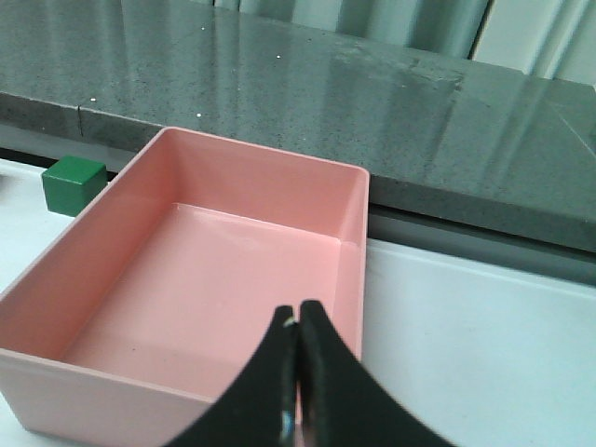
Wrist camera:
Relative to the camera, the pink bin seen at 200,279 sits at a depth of 472 millimeters.
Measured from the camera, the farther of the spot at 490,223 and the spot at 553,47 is the spot at 553,47.
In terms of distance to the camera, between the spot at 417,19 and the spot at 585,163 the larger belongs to the spot at 417,19.
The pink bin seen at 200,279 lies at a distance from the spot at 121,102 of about 253 millimeters.
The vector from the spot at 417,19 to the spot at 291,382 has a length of 1114 millimeters.
